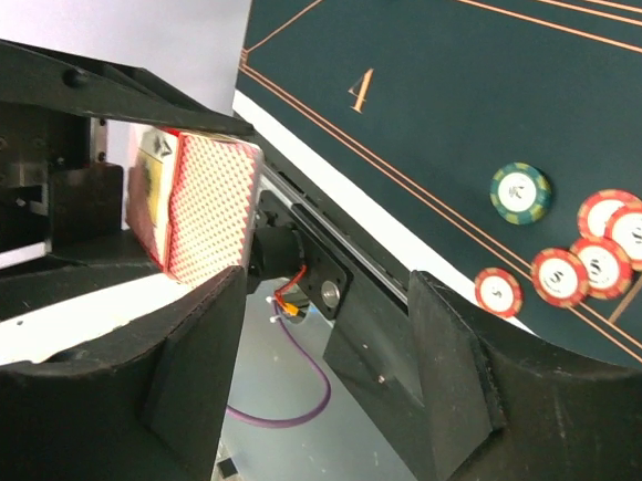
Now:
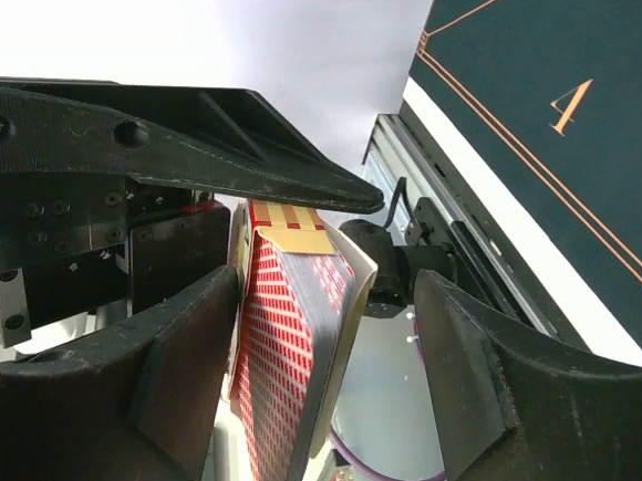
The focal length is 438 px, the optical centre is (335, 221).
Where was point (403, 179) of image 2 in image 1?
hidden
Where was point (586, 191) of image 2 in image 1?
[383, 151]
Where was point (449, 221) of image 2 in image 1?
[289, 205]
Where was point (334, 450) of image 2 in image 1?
[220, 464]
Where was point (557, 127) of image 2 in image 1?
[356, 108]
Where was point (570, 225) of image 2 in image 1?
[378, 179]
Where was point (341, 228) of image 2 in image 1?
hidden
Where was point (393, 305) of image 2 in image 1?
[254, 277]
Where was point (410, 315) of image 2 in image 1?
[270, 297]
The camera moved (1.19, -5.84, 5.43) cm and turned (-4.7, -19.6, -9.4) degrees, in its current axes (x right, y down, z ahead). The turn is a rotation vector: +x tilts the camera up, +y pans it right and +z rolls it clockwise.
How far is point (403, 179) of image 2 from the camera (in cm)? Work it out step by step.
In image 1: hidden, so can't triangulate
Estimated depth ≈ 57.6 cm
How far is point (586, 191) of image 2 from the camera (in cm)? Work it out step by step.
In image 1: (383, 151)
Lens distortion: small
Corrected for the turn = (383, 151) rotated by (4.7, 19.6, 9.4) degrees = (565, 127)
Disparity in y = 127 − 191 = -64 px
Pixels from centre = 127 − 221 = -94 px
Depth = (focal length × move down − pixels from centre × move ahead) / disparity = (438 × (-5.84) − (-94) × 5.43) / (-64) = (-2557.92 − (-510.42)) / (-64) = -2047.5 / (-64) = 32.0 cm
